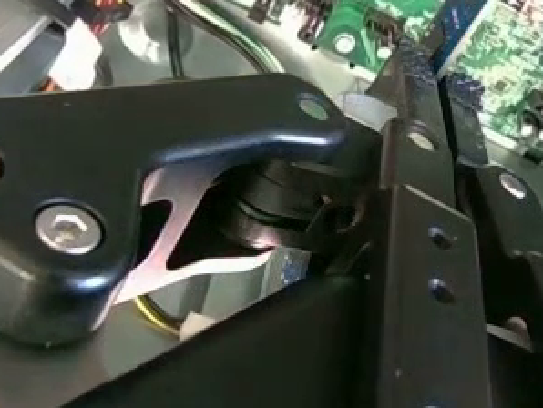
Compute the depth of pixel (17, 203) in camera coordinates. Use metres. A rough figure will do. roughly 0.08 metres
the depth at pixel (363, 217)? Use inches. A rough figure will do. roughly 4 inches
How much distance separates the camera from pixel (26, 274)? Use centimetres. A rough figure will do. roughly 7 centimetres
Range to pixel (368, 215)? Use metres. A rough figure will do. roughly 0.10 metres
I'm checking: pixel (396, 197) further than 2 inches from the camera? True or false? true
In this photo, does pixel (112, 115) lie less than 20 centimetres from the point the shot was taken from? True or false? true
